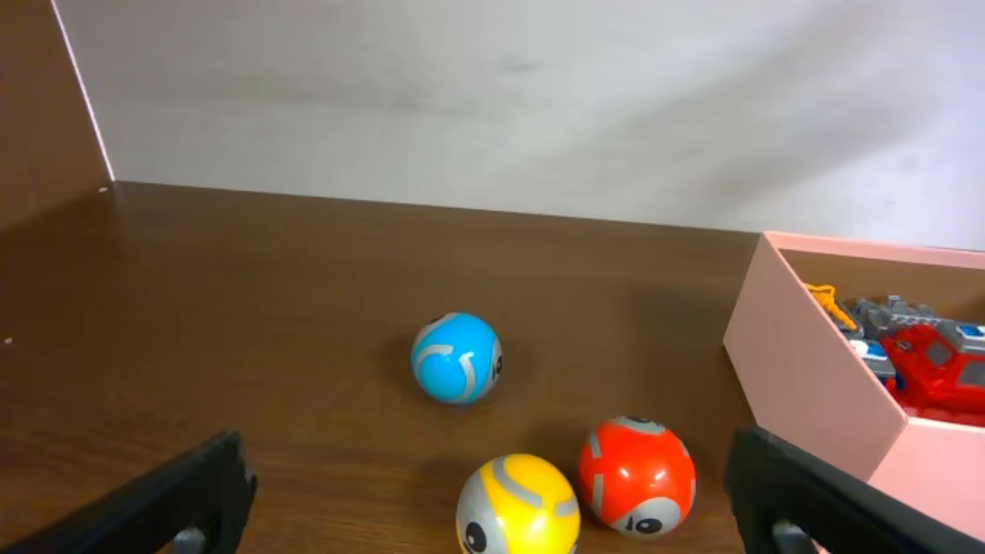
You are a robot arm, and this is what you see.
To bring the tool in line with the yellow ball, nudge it right.
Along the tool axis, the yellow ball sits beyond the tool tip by 7.9 centimetres.
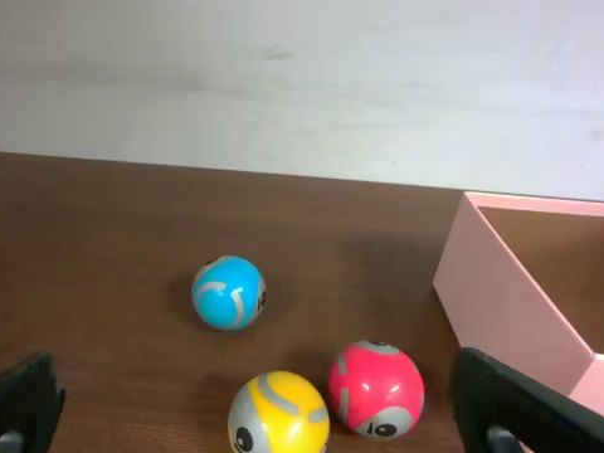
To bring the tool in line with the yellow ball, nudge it right.
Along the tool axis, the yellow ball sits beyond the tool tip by 7.9 centimetres.
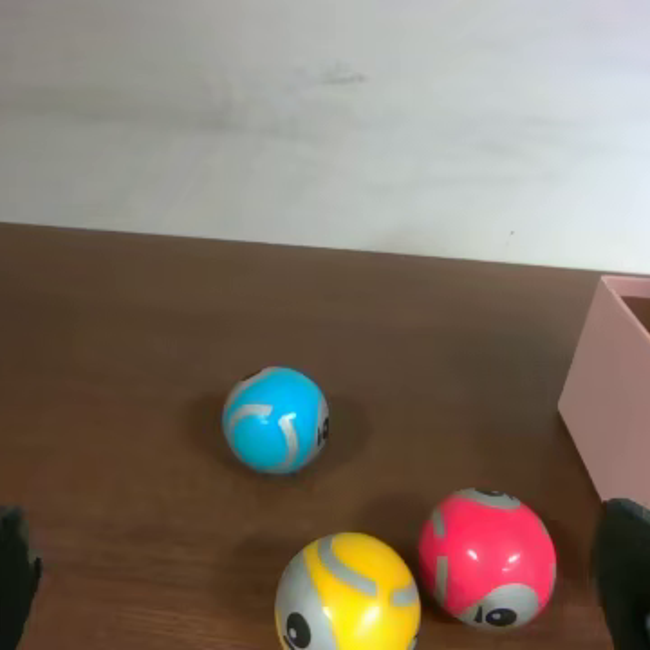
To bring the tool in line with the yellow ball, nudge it right.
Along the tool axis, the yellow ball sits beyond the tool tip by 7.9 centimetres.
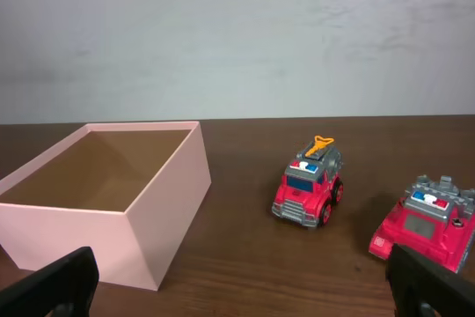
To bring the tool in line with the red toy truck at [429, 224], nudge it right.
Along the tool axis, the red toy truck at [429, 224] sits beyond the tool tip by 11.3 centimetres.
